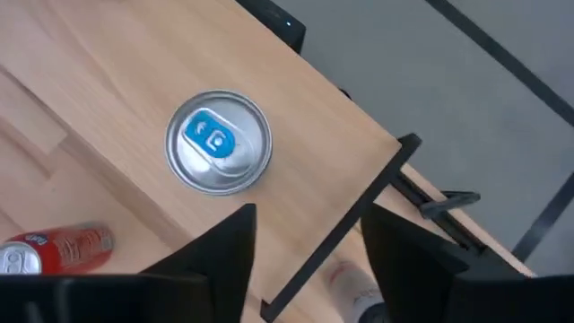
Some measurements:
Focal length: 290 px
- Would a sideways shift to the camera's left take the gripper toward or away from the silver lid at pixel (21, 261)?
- Toward.
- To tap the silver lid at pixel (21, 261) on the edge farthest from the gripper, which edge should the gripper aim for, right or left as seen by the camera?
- Left.
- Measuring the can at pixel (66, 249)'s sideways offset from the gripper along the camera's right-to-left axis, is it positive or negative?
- Positive.
